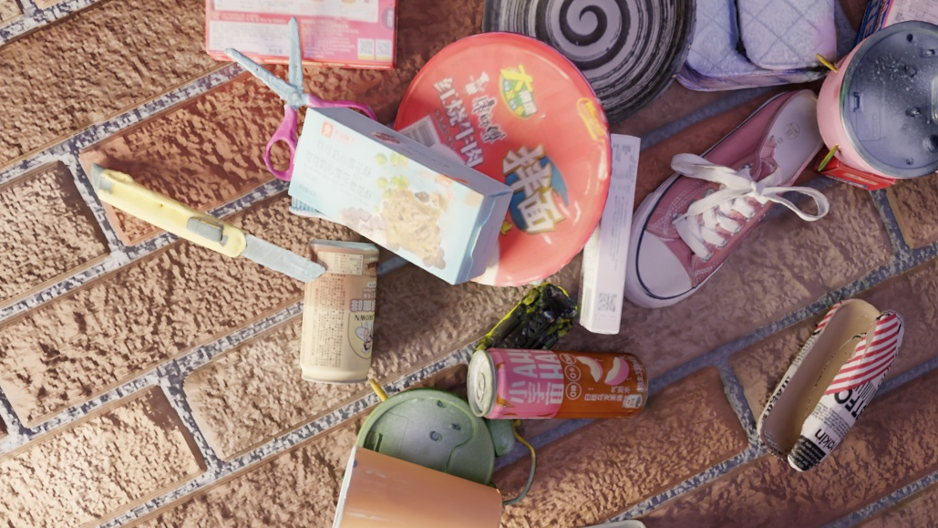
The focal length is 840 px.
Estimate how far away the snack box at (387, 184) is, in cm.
65.2
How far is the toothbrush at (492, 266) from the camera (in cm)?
71.4
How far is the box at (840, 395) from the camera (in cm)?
75.4
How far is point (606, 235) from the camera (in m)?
0.69
